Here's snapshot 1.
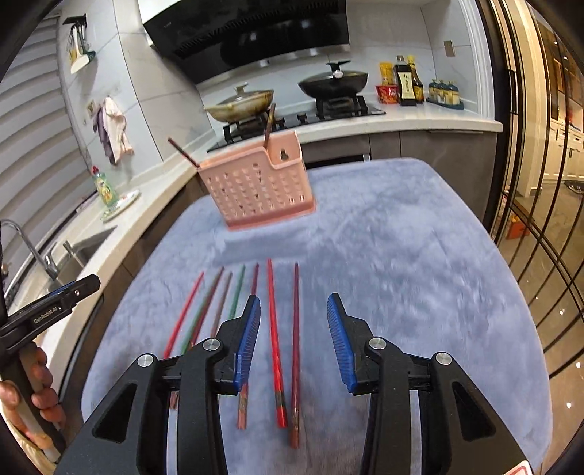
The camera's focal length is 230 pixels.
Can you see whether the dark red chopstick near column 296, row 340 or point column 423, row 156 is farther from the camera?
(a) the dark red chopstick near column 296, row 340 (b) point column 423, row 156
b
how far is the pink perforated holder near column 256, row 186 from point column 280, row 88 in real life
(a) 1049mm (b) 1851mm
a
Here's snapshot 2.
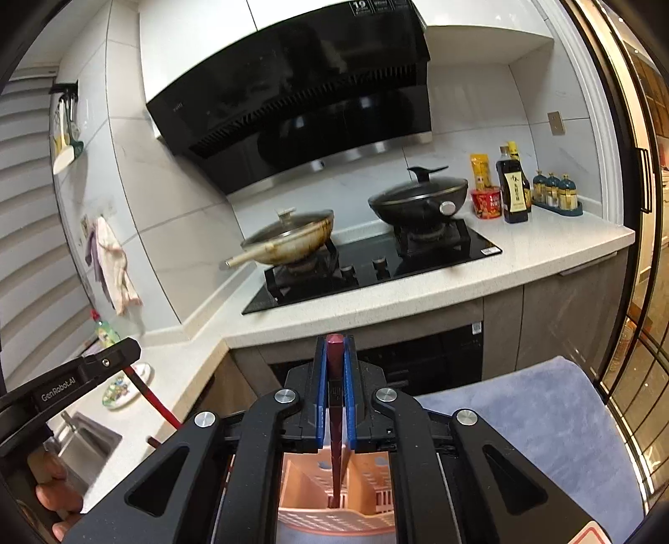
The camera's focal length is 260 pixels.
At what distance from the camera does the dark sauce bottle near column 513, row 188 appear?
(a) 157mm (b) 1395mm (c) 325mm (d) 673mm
d
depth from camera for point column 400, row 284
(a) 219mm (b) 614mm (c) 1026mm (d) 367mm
b
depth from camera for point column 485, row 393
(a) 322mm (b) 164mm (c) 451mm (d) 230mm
a
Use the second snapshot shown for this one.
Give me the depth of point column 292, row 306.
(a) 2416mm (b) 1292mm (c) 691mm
c
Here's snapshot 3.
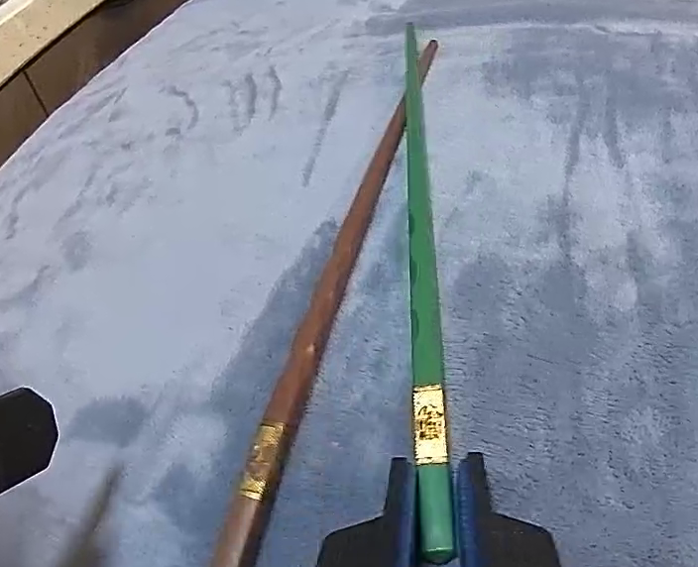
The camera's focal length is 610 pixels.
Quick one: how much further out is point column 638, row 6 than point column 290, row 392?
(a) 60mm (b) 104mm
b
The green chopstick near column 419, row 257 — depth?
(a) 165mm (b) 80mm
a
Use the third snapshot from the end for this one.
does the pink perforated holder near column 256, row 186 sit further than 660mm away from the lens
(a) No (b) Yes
a
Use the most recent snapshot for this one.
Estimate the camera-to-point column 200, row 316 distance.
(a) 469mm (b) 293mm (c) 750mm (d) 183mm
d
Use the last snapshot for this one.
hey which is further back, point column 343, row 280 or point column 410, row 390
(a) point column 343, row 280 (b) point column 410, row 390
a
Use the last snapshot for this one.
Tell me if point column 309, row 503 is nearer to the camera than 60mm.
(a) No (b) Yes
a
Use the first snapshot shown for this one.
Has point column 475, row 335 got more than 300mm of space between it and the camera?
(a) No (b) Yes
a
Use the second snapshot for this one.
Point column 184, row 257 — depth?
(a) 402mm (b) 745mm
b
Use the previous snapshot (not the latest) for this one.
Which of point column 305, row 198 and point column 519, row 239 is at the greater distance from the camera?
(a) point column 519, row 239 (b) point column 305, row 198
b
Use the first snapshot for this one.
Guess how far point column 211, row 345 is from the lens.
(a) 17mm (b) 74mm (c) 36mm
b
